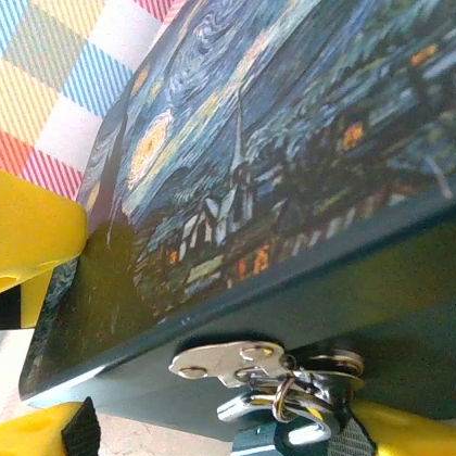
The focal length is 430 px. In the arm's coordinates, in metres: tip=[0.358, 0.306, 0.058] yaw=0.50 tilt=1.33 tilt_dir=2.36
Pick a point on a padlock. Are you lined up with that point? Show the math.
Padlock: at (270, 447)
Spot straight below the gripper: (210, 422)
Error right in the picture ≈ 0.000 m
Error up in the picture ≈ -0.001 m
Picture right, in the arm's axes = (cos(yaw), sin(yaw)) = (cos(0.50), sin(0.50)) = (0.878, 0.479)
Picture up, in the arm's axes = (-sin(yaw), cos(yaw)) = (-0.479, 0.878)
Move = error right × picture right + error up × picture up = 0.000 × (0.878, 0.479) + (-0.001) × (-0.479, 0.878) = (0.000, -0.001) m
Target = tip + move = (0.358, 0.306) + (0.000, -0.001) = (0.358, 0.305) m
Distance to move = √(0.000² + (-0.001)²) = 0.001 m
Lined up (within 0.02 m)? 0.001 < 0.02, so yes
